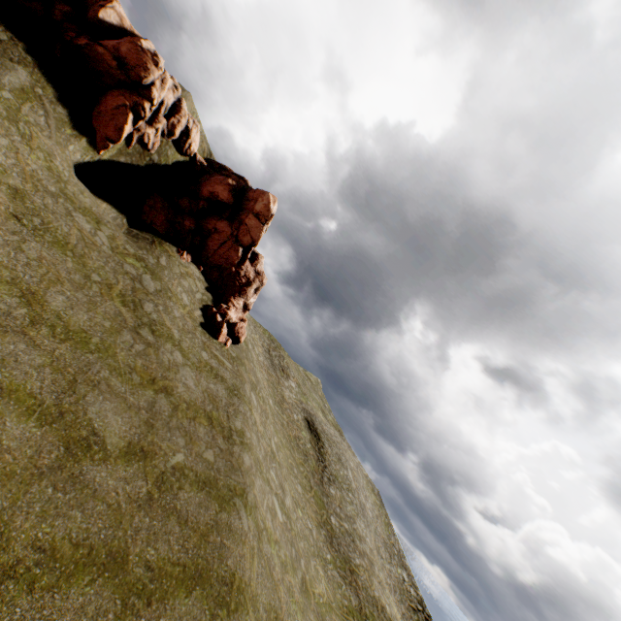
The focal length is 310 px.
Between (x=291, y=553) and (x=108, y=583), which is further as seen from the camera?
(x=291, y=553)

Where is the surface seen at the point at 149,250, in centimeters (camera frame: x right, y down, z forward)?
(-954, -355, 1845)

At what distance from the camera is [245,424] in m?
17.5

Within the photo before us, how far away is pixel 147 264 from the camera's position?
17.5m

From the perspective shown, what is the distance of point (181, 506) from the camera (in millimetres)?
11070

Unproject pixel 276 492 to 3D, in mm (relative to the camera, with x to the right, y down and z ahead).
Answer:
(-2108, 11133, 19000)

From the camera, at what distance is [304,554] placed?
66.2ft

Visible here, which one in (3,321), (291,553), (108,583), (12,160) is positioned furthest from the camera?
(291,553)

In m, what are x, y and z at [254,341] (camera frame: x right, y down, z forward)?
(-7.67, 4.20, 42.69)

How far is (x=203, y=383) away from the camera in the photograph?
16.3 metres

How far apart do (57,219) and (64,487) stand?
1063 cm

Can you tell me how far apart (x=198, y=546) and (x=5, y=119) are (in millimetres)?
17944

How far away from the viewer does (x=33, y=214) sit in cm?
1212

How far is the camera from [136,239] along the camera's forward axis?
1833cm

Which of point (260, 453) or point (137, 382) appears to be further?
point (260, 453)

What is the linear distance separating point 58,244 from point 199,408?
9.22 meters

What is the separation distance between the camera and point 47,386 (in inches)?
380

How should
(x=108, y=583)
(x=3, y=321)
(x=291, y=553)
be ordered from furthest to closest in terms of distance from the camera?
(x=291, y=553) → (x=3, y=321) → (x=108, y=583)

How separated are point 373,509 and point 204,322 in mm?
40129

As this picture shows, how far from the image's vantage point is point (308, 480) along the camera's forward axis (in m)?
30.2

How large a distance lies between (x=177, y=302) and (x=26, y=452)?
10815mm

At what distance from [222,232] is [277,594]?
834 inches
